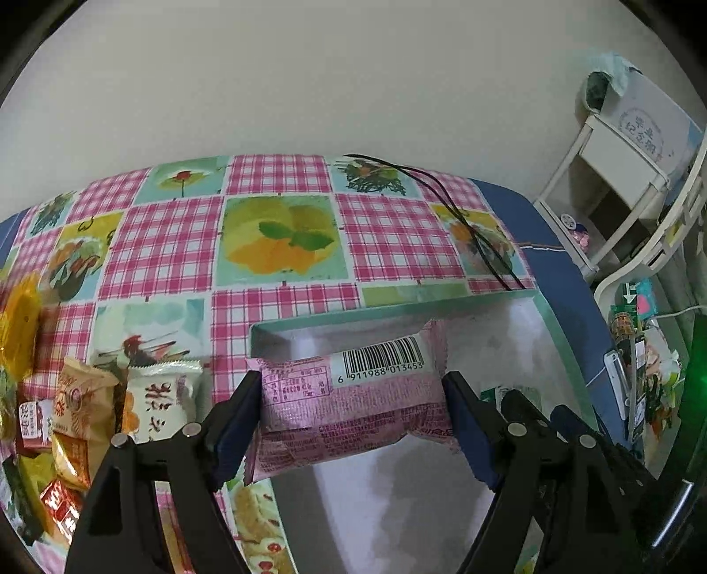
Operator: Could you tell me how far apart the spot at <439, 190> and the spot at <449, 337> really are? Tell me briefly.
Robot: The estimated distance from the spot at <449, 337> to the spot at <439, 190> is 23.2 cm.
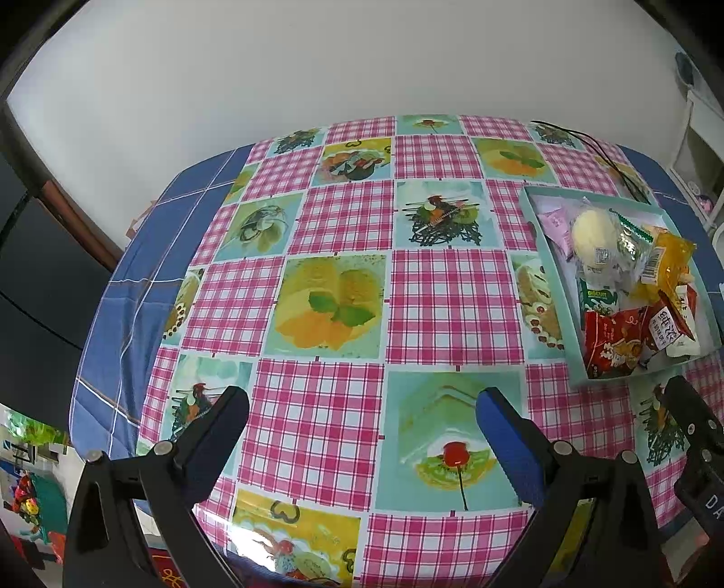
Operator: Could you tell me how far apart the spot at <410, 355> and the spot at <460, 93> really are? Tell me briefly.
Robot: The estimated distance from the spot at <460, 93> to the spot at <410, 355> is 47.6 cm.
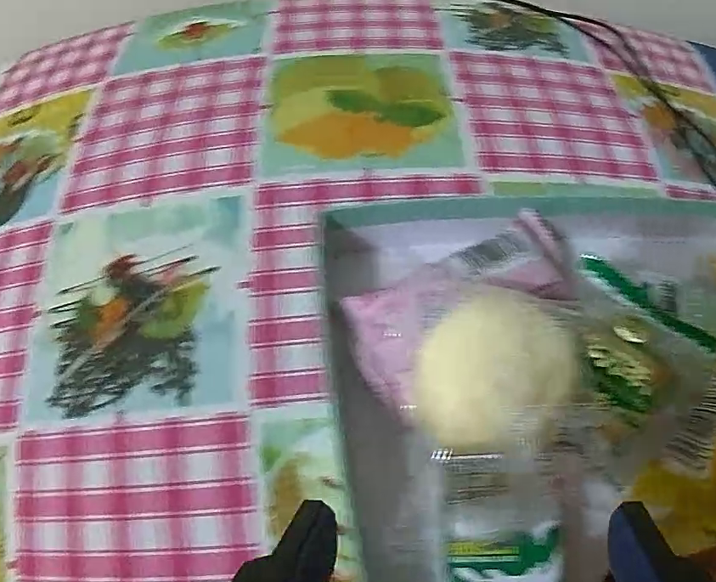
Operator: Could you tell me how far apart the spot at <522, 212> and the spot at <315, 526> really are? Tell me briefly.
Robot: The estimated distance from the spot at <315, 526> to the spot at <522, 212> is 18.8 cm.
